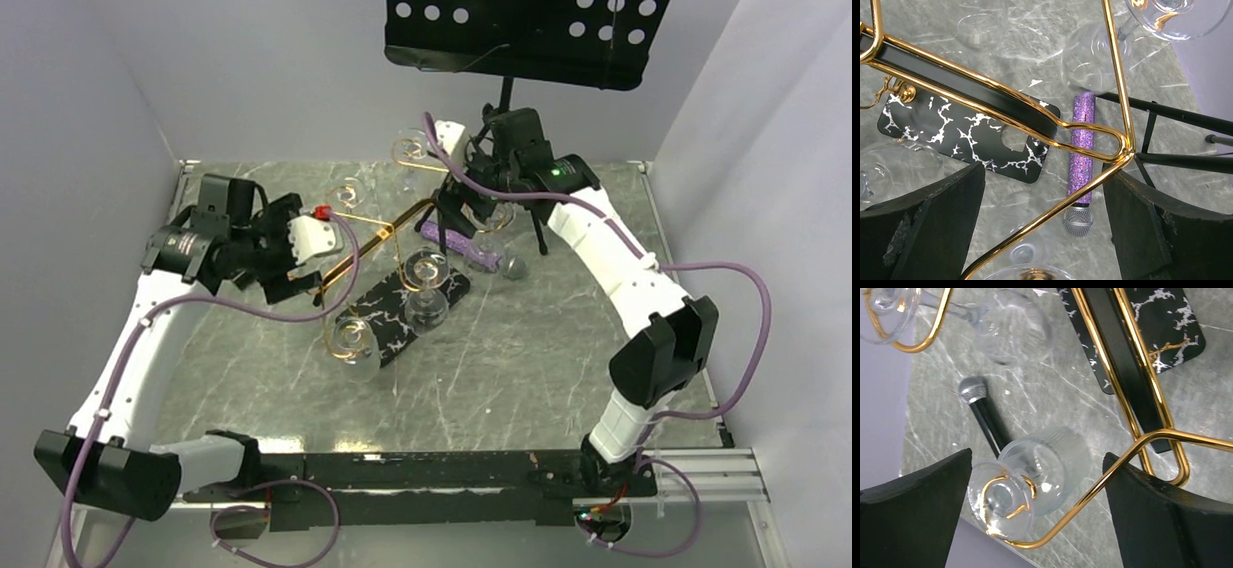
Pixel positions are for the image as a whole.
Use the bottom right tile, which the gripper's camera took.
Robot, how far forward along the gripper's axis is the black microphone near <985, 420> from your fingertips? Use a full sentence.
In the gripper's forward direction, the gap from the tips to the black microphone near <985, 420> measures 19.8 cm.
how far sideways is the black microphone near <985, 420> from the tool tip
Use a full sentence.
The left-right offset of the black microphone near <985, 420> with respect to the end effector is 10.8 cm to the left.
